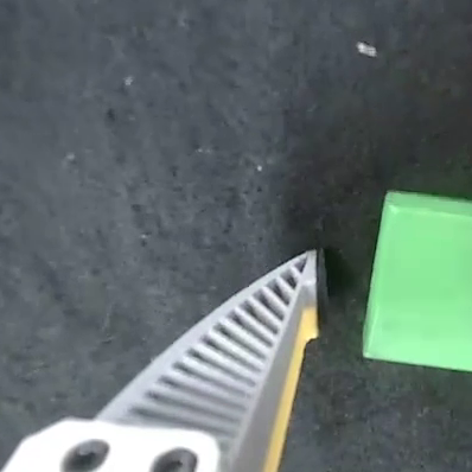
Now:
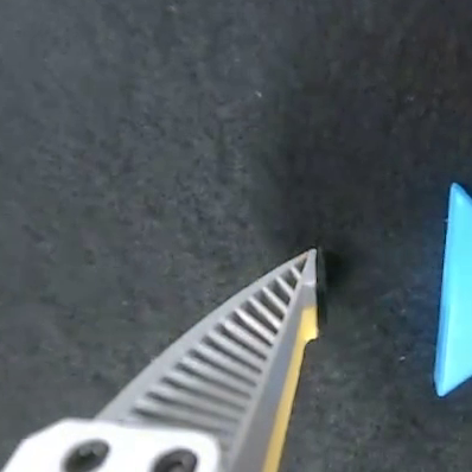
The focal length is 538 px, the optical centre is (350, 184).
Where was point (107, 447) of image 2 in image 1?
on the gripper
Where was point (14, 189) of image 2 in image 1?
out of view
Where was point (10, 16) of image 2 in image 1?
out of view
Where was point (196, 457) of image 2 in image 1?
on the gripper
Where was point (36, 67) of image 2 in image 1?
out of view
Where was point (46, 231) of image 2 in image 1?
out of view
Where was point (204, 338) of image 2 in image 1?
on the gripper
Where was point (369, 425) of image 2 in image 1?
out of view
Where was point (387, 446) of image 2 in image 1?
out of view
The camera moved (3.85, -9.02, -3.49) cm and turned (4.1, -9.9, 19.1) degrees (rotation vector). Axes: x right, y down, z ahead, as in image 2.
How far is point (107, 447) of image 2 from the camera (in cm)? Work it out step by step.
In image 1: it moves with the camera, so can't triangulate
Depth by eye ~ 7.2 cm
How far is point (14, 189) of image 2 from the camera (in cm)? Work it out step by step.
In image 1: out of view, so can't triangulate
Depth by eye ~ 11.8 cm
